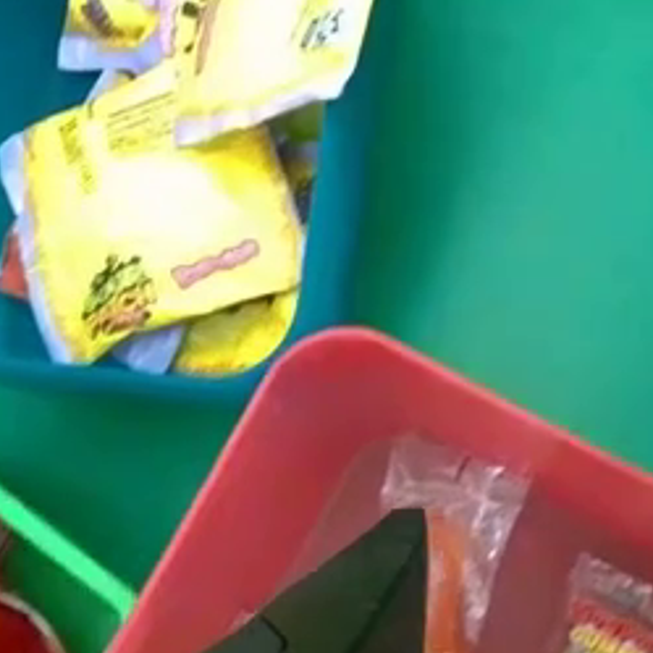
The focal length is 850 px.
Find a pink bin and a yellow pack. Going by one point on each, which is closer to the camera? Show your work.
Pink bin: at (352, 392), depth ≈ 20.1 cm
Yellow pack: at (161, 234), depth ≈ 23.1 cm
Comparison: 20.1 < 23.1
Closer to the camera: pink bin
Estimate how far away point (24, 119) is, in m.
0.266
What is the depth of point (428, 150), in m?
0.263
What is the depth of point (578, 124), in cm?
26.0
